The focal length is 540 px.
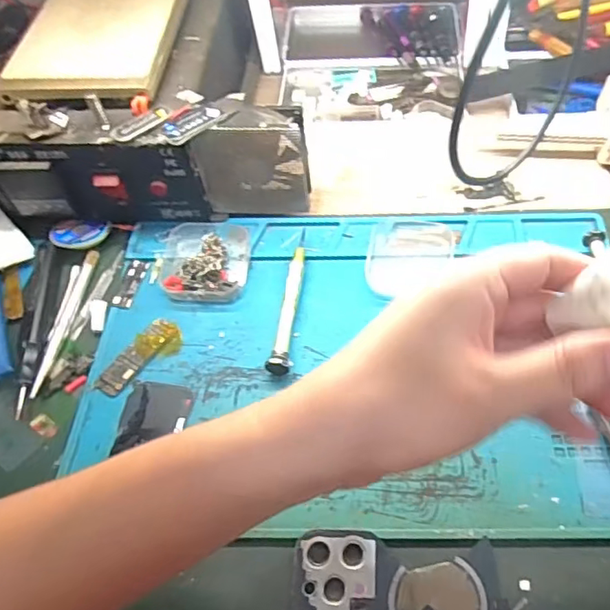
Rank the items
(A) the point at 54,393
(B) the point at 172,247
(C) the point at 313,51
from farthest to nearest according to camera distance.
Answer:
1. (C) the point at 313,51
2. (B) the point at 172,247
3. (A) the point at 54,393

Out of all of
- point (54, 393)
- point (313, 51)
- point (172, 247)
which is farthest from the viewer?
point (313, 51)

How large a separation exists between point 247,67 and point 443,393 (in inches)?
18.82

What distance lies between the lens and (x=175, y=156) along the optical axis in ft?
1.317

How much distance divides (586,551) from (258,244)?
1.016ft

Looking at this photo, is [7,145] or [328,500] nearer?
[328,500]

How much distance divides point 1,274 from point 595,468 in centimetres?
44.7

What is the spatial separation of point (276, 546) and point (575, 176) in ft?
1.243

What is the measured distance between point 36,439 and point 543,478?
12.76 inches

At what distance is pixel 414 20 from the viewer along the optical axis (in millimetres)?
576

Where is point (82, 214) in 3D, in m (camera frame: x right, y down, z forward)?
(-0.169, -0.068, 0.445)

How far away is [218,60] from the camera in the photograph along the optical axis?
468 millimetres

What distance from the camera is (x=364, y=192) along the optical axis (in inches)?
18.27

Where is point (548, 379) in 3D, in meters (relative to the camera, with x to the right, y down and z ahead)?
(0.084, 0.026, 0.177)

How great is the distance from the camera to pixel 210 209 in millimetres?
452

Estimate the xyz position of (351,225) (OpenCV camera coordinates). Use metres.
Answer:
(0.038, -0.063, 0.440)

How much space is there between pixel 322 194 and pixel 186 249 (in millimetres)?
122

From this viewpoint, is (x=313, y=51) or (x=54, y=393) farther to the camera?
(x=313, y=51)

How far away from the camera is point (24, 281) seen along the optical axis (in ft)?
1.455

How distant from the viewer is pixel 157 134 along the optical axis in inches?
15.39

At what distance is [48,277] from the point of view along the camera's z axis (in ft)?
1.435

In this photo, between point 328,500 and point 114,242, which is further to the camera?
point 114,242

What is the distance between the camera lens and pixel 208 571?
0.307 metres
